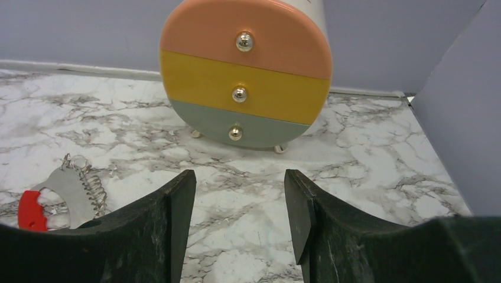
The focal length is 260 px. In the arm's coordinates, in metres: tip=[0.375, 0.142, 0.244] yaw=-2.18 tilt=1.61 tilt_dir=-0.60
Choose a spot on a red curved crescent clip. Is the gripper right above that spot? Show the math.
Red curved crescent clip: at (32, 220)
Where the gripper would land: (230, 280)
Offset right in the picture ≈ -0.264 m
Offset up in the picture ≈ 0.064 m
Picture right, in the arm's axes = (cos(yaw), sin(yaw)) = (cos(-2.18), sin(-2.18)) = (-0.572, -0.820)
Picture up, in the arm's axes = (-sin(yaw), cos(yaw)) = (0.820, -0.572)
Move = offset right × picture right + offset up × picture up = -0.264 × (-0.572, -0.820) + 0.064 × (0.820, -0.572) = (0.203, 0.180) m
New position = tip + move = (0.375, 0.142) + (0.203, 0.180) = (0.578, 0.322) m
Distance to move = √(0.203² + 0.180²) = 0.271 m
Lined up (within 0.02 m)? 0.271 ≥ 0.02, so no
